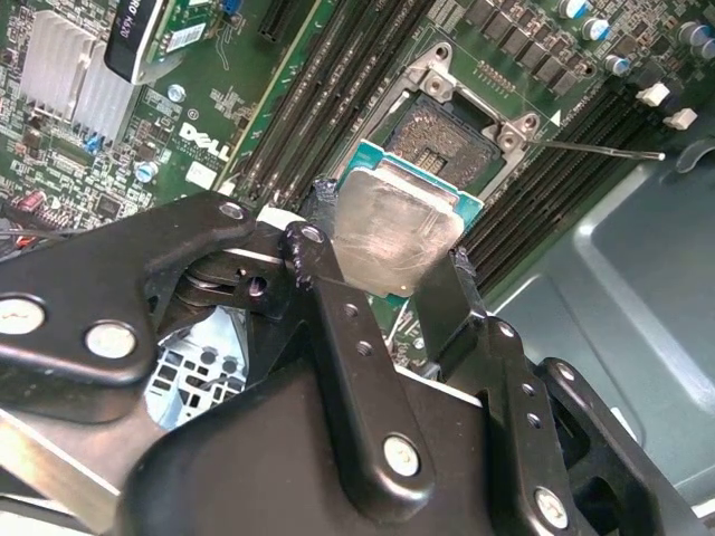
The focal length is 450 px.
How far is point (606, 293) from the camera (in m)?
0.21
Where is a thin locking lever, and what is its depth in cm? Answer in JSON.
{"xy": [592, 149], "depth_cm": 21.7}
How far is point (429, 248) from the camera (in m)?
0.15
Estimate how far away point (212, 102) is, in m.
0.21
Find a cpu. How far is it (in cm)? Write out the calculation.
Pixel: (391, 229)
Edge pixels: (336, 199), (440, 255)
Size in pixels = sqrt((440 - 336)^2 + (255 - 199)^2) = 118 px
Real size: about 4.0 cm
Depth = focal length * real size / size in pixels = 450 * 4.0 / 118 = 15.3 cm
